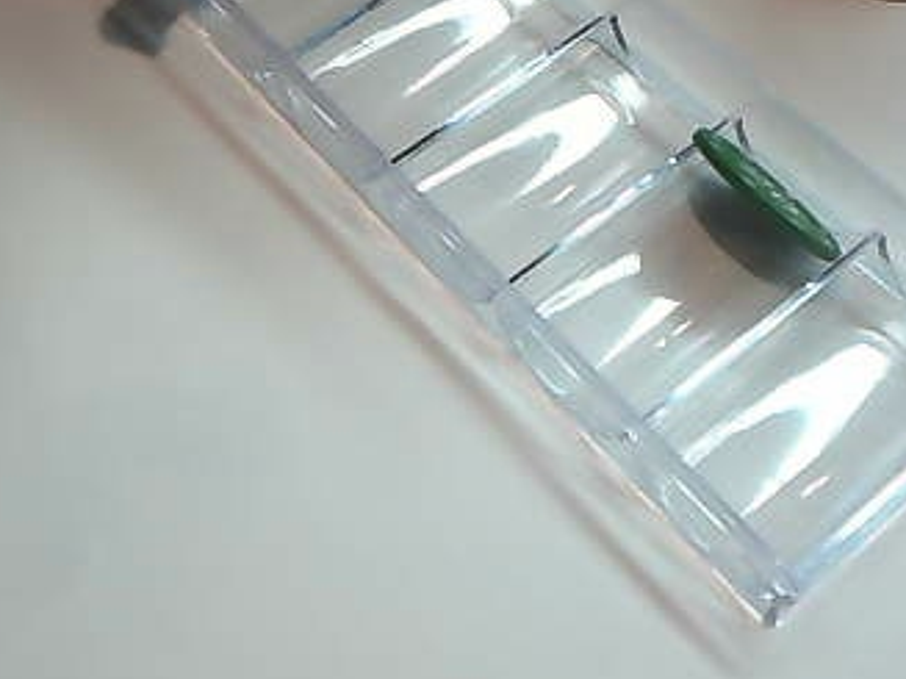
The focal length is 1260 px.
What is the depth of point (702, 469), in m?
0.255
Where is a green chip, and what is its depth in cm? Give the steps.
Location: (735, 164)
Edge pixels: (697, 130), (835, 258)
Size in pixels = sqrt((835 - 697)**2 + (258 - 130)**2) = 188 px
Physical size ~ 3.9 cm
Depth = focal length * physical size / size in pixels = 1260 * 3.9 / 188 = 26.1 cm
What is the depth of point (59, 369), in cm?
27.6
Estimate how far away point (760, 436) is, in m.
0.257
